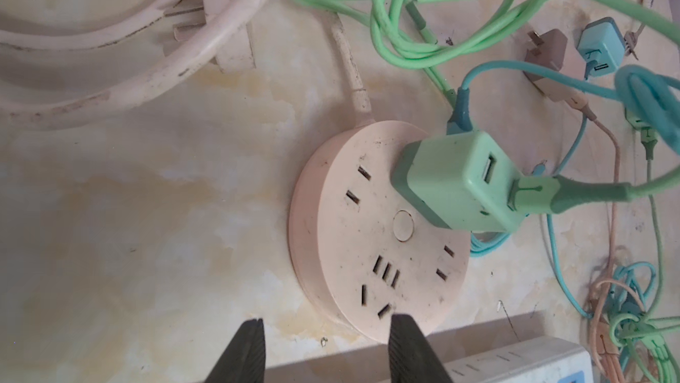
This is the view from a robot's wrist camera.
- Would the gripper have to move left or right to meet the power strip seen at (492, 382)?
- right
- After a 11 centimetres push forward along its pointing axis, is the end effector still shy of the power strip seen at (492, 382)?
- no
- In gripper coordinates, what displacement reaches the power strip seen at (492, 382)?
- right by 9.3 centimetres, down by 10.6 centimetres, forward by 5.0 centimetres
